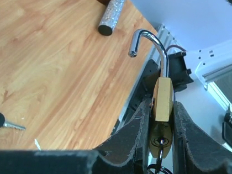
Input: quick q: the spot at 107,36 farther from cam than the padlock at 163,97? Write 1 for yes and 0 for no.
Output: 1
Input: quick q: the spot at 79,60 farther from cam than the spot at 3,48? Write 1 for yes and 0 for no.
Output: 1
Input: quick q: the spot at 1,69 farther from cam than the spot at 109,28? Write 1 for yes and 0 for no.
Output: 0
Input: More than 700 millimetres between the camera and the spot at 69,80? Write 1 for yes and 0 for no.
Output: 0
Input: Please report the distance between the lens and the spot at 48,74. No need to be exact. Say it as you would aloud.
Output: Four hundred ninety-four millimetres.
